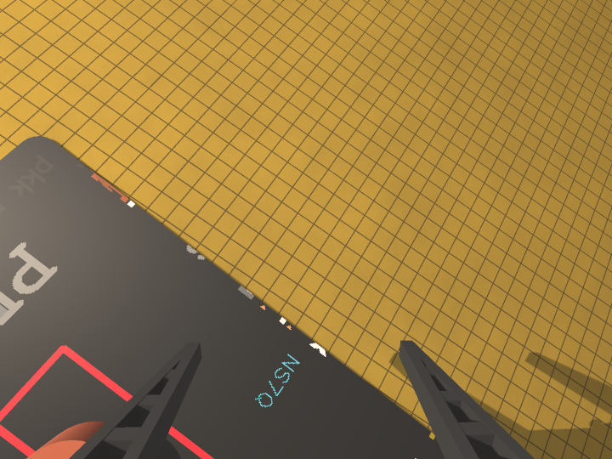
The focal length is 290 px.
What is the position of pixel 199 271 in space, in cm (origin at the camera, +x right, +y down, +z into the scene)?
(-6.5, 2.6, 17.4)

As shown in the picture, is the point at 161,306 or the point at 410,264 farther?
the point at 410,264

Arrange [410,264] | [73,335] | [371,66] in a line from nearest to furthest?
[73,335], [410,264], [371,66]

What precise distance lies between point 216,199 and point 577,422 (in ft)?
0.938

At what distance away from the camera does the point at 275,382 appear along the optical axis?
16.8 cm

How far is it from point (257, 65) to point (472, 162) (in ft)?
0.586

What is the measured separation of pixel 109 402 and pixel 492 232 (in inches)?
10.52

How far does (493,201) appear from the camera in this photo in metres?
0.218

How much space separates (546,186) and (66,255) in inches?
13.33

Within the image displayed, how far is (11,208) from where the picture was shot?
16.4 centimetres

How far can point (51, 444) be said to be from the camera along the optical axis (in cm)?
13.1

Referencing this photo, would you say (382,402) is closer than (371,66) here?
Yes

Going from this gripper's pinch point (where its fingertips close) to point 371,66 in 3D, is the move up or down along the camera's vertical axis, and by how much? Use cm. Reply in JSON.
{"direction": "up", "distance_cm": 16.9}

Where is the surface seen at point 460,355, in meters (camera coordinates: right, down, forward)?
(0.103, 0.084, 0.191)

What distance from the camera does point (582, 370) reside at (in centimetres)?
20.3

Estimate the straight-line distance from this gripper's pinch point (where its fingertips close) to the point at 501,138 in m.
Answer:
0.235

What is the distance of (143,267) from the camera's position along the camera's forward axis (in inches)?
6.66

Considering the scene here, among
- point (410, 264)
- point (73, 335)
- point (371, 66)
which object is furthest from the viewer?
point (371, 66)

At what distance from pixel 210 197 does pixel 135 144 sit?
0.192 ft

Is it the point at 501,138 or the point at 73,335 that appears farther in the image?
the point at 501,138

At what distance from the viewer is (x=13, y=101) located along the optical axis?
17.8cm

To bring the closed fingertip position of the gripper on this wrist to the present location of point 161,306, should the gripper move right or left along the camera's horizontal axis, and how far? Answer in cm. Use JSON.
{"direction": "left", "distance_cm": 8.3}

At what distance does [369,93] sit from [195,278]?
18.3 centimetres

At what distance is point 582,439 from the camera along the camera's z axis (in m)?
0.193

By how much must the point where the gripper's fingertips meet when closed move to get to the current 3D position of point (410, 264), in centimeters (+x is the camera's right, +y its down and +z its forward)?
(7.4, -1.7, 9.8)

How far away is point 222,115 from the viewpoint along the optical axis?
19.7 cm

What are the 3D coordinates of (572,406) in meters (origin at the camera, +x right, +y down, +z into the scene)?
(0.183, 0.122, 0.196)
